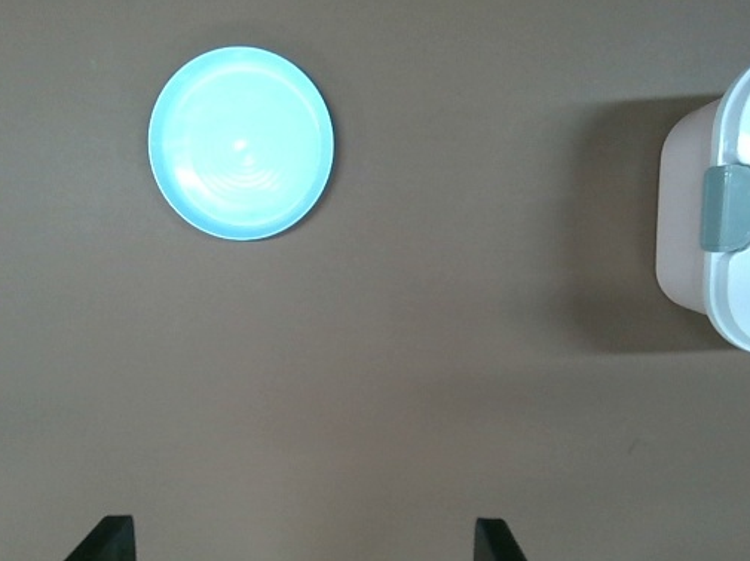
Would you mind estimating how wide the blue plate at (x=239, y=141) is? The blue plate at (x=239, y=141) is approximately 19 cm in width.
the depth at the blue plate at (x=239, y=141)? The z-distance from the camera to the blue plate at (x=239, y=141) is 58 cm.
